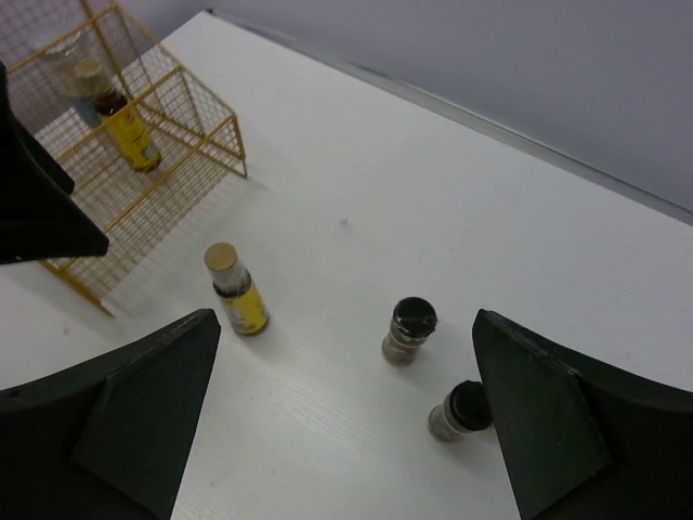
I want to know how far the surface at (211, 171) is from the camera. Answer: 60.6 cm
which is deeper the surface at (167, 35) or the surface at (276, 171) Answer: the surface at (167, 35)
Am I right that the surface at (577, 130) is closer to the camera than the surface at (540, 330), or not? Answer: no
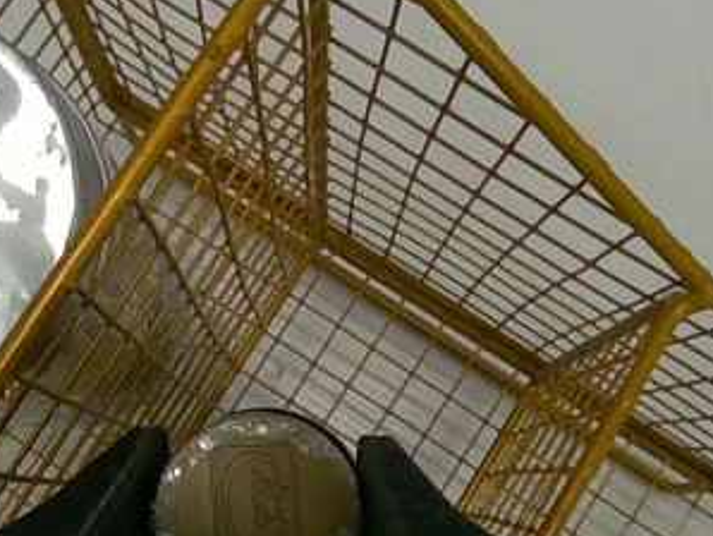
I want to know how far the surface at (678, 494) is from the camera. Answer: 30.9 cm
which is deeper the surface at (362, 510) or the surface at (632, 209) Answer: the surface at (632, 209)
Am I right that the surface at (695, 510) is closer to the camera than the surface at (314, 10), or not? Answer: no
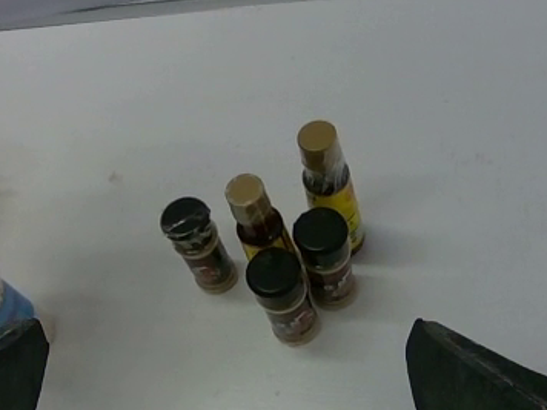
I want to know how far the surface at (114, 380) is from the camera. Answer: 52.3 cm
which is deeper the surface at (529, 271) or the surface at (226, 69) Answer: the surface at (226, 69)
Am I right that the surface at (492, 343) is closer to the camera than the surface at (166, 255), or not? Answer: yes
